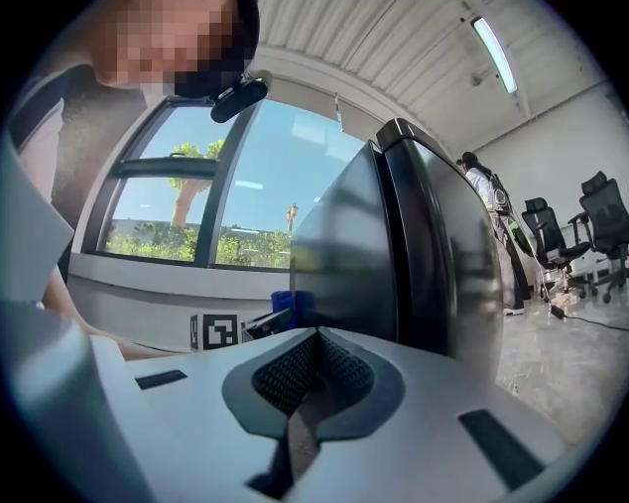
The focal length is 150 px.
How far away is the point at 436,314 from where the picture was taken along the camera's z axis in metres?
0.075

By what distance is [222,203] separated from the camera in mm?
776

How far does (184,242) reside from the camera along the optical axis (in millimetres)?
705

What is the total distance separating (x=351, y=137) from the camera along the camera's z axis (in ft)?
4.270

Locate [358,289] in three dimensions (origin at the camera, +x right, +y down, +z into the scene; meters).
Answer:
(0.040, 0.035, 0.132)

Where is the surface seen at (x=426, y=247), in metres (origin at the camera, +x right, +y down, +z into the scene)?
(0.074, -0.003, 0.086)

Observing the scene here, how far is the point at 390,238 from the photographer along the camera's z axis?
110 mm

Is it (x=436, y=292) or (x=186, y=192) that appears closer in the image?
(x=436, y=292)

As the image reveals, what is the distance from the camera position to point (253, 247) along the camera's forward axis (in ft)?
2.835

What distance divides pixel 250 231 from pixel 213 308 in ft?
1.751

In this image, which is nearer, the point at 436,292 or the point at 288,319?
the point at 436,292

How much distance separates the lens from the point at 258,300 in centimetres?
50.3

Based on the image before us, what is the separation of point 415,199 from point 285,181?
3.508 feet

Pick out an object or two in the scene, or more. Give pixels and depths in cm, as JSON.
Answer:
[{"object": "fridge", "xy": [414, 246], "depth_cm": 9.5}]

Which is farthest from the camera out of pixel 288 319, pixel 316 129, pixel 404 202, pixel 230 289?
pixel 316 129

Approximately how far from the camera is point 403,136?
10.1cm

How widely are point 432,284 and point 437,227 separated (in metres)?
0.037

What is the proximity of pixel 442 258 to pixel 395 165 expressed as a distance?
8.5 centimetres
